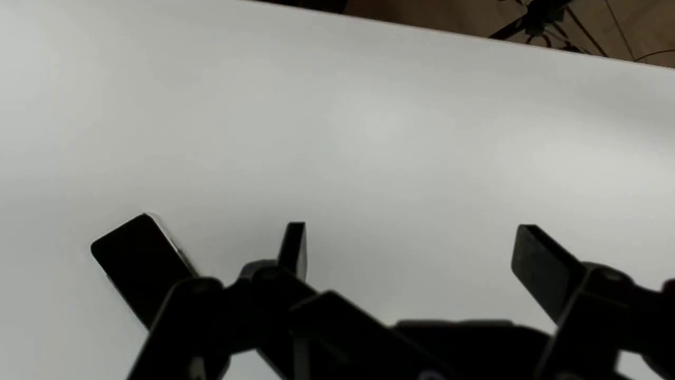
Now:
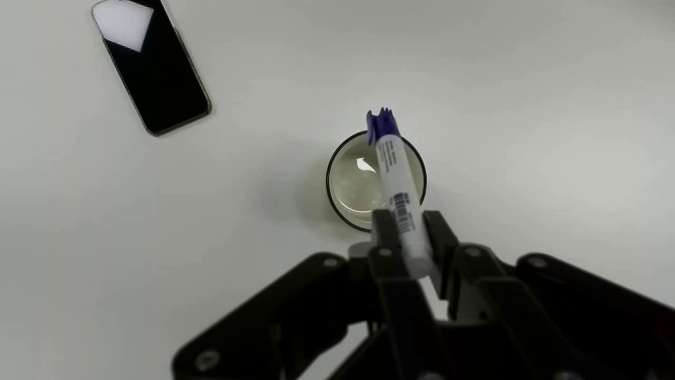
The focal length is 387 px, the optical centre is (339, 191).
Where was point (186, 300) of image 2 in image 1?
out of view
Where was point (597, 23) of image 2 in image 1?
[597, 164]
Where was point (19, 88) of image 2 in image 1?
[35, 333]
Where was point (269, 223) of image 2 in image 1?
out of view
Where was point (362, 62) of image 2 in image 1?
[371, 244]
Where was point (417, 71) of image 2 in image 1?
[426, 243]
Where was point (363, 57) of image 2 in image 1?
[372, 239]
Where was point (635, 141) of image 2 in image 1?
[639, 271]
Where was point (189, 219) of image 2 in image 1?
out of view
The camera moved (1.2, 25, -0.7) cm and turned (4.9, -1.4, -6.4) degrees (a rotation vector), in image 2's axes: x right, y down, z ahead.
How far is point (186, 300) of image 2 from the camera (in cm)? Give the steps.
Match in image 1: out of view, so can't triangulate
Depth by eye ~ 42.4 cm
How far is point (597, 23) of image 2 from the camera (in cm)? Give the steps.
Match in image 1: (597, 164)
Lens distortion: small
Without the rotation = (597, 164) rotated by (-4.9, 1.4, 6.4) degrees = (611, 227)
Shift in y = 227 - 23 = 204 px
Pixels from centre = 227 - 191 = 36 px
Depth = (focal length * move down - pixels from centre * move ahead) / shift = (387 * 25 - 36 * (-0.7)) / 204 = (9675 - (-25.2)) / 204 = 9700.2 / 204 = 47.6 cm
